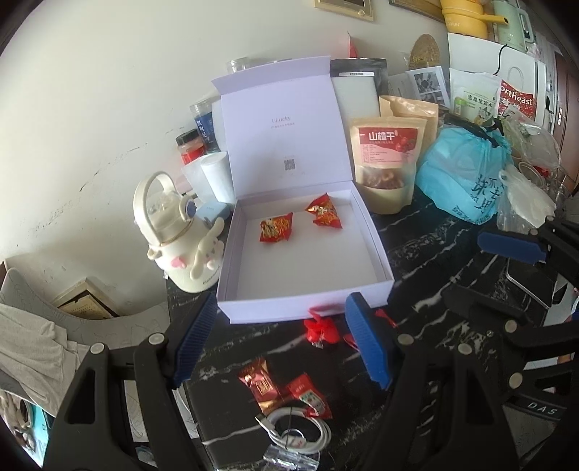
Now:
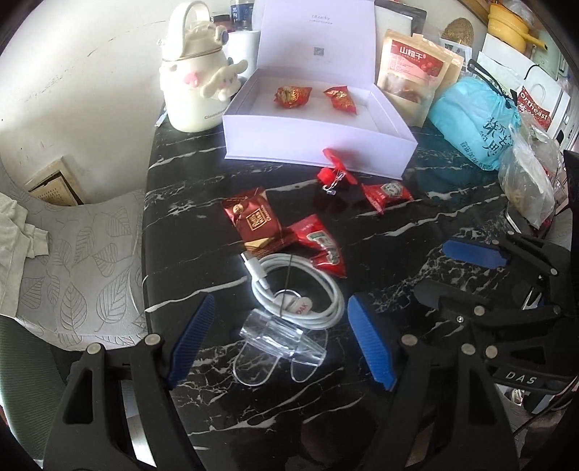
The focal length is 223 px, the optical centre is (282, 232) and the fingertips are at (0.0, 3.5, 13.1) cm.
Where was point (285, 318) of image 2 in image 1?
[289, 450]
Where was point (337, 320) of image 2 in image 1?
[323, 446]
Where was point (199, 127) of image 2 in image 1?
[201, 289]
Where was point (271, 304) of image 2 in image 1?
[280, 443]
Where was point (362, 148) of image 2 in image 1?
[341, 301]
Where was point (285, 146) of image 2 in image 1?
[275, 313]
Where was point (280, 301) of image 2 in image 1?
[285, 441]
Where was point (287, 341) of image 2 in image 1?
[292, 460]
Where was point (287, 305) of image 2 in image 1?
[290, 443]
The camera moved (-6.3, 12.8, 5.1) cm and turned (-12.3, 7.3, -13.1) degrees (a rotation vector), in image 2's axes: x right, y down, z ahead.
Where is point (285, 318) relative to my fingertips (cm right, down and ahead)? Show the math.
Same point in image 1: (289, 450)
Lens distortion: too large to triangulate
Estimated depth: about 13.8 cm
Right of the camera: about 0.2 cm
Down from the camera: about 5.6 cm
Offset = (right, down, depth) - fingertips = (0.2, 5.6, 13.8) - (0.0, 3.5, 13.1) = (0.2, 2.1, 0.7) cm
Between the fingers? no
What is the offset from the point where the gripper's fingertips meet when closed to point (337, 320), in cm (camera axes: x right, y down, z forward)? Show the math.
Same point in image 1: (323, 446)
Lens distortion: noticeable, but triangulation still works here
Without the rotation = (323, 446) rotated by (12.3, -7.3, 13.1) degrees = (254, 369)
Disparity in x = 254 - 337 = -83 px
Pixels from centre = 254 - 282 = -28 px
Depth = (focal length * move right - pixels from centre * move ahead) / disparity = (223 * (-6.3) - (-28) * 5.1) / (-83) = (-1404.9 - (-142.8)) / (-83) = -1262.1 / (-83) = 15.2 cm
Right of the camera: about 4.1 cm
Down from the camera: about 6.4 cm
Offset = (right, down, depth) - fingertips = (4.1, 6.4, 15.2) - (0.0, 3.5, 13.1) = (4.1, 2.9, 2.1) cm
Between the fingers? no
